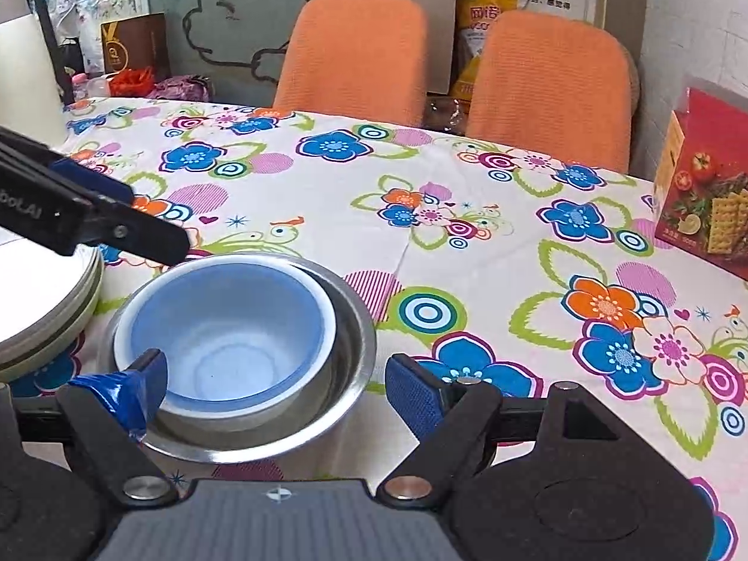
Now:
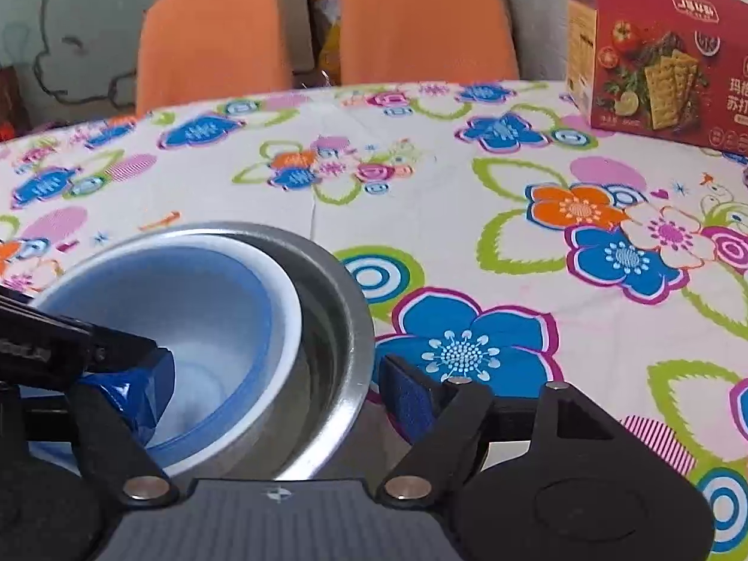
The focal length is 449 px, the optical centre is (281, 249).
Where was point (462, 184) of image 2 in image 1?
[524, 259]
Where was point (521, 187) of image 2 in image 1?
[569, 275]
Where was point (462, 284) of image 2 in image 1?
[490, 338]
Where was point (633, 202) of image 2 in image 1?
[654, 314]
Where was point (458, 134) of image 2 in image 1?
[539, 212]
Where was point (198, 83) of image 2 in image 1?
[338, 84]
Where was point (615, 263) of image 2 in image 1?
[612, 359]
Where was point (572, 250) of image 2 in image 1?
[583, 338]
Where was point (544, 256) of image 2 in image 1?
[559, 336]
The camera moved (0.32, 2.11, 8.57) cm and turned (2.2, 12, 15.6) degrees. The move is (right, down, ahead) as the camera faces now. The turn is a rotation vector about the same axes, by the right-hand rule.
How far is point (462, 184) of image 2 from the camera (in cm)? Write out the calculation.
In image 1: (524, 259)
Lens distortion: too large to triangulate
Depth by eye ≈ 28.3 cm
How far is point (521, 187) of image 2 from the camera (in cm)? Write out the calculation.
In image 1: (569, 275)
Lens distortion: too large to triangulate
Depth by eye ≈ 26.9 cm
